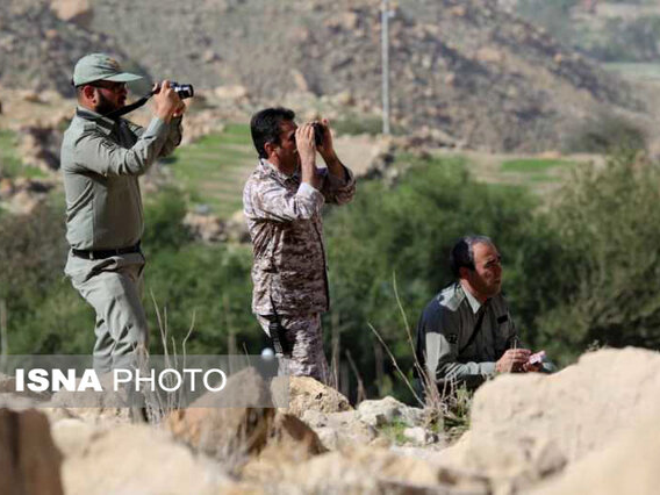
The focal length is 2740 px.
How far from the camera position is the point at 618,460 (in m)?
5.57

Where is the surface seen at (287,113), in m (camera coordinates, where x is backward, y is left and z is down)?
(-13.22, 0.20, -0.65)

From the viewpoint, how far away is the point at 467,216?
234 feet

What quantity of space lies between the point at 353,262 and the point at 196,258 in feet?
13.3

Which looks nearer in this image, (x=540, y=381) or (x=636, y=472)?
(x=636, y=472)

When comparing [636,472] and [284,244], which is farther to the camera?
[284,244]

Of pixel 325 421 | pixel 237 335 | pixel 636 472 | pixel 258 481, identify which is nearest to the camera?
pixel 636 472

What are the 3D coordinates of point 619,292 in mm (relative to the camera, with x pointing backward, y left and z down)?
(-63324, -6703, 1034)

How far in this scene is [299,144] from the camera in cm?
1256

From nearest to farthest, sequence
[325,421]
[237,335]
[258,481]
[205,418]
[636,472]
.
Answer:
[636,472] < [258,481] < [205,418] < [325,421] < [237,335]

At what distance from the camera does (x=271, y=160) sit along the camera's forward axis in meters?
13.1

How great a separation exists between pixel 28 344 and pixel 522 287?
516 inches

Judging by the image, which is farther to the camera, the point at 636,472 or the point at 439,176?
the point at 439,176

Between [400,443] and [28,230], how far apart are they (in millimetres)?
62350

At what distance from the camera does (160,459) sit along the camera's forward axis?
674 centimetres

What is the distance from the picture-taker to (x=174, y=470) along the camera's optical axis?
6.56 m

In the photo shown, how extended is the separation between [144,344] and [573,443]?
4.28 meters

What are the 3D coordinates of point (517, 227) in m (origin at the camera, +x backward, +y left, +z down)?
(-69.86, -4.79, -0.52)

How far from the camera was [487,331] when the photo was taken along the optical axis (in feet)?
41.9

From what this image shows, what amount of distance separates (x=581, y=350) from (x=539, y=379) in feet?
179

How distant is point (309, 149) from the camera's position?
12516 mm

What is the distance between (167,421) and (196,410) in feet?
1.52

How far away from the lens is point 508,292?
65.7 meters
